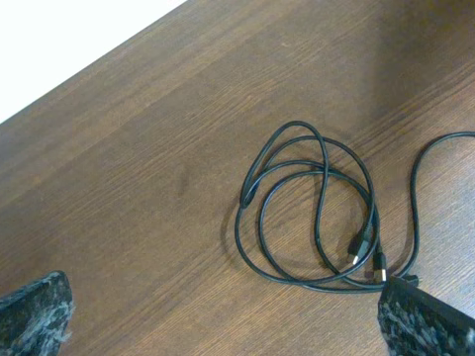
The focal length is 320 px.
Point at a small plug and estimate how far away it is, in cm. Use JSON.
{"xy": [379, 257], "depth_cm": 38.2}
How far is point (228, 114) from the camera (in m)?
0.482
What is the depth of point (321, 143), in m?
0.434
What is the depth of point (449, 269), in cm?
36.7
